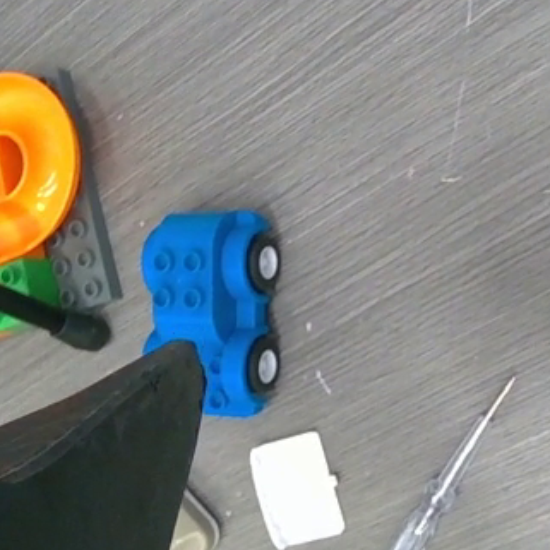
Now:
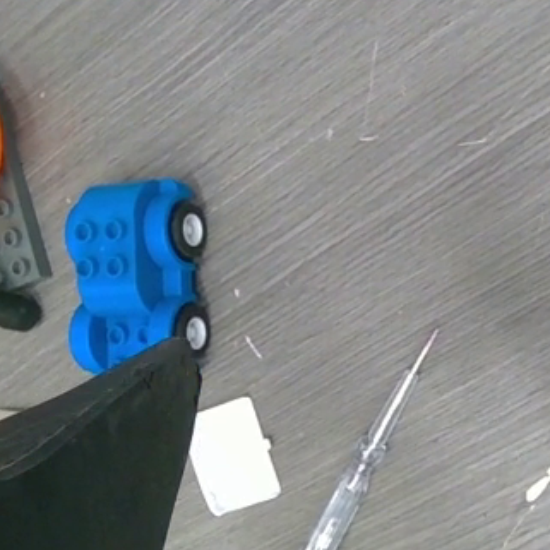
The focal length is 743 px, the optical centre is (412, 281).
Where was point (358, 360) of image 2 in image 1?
[431, 403]
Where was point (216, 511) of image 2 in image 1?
[279, 544]
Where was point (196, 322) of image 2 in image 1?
[267, 355]
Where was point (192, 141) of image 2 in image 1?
[270, 171]
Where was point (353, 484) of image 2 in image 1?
[421, 527]
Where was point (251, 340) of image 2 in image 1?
[321, 374]
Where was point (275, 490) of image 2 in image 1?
[339, 527]
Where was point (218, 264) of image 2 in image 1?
[291, 297]
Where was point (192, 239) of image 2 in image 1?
[267, 271]
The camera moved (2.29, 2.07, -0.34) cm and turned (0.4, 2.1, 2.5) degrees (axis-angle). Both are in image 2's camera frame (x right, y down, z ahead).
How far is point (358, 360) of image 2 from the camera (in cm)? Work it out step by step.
Same point in image 1: (431, 403)
Lens distortion: small
Without the rotation = (431, 403) rotated by (-0.4, -2.1, -2.5) degrees = (409, 408)
Disparity in x = 409 - 358 = 51 px
Pixels from centre = 409 - 412 = -3 px
Depth = (focal length · move right - pixels from centre · move ahead) / disparity = (743 · 2.29 - (-3) · (-0.34)) / 51 = (1701.47 - 1.02) / 51 = 1700.45 / 51 = 33.3 cm
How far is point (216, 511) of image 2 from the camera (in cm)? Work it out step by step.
Same point in image 1: (279, 544)
Lens distortion: small
Without the rotation = (279, 544) rotated by (-0.4, -2.1, -2.5) degrees = (262, 558)
Disparity in y = 558 - 511 = 47 px
Pixels from centre = 558 - 281 = 277 px
Depth = (focal length · move down - pixels from centre · move ahead) / disparity = (743 · 2.07 - 277 · (-0.34)) / 47 = (1538.01 - (-94.18)) / 47 = 1632.19 / 47 = 34.7 cm
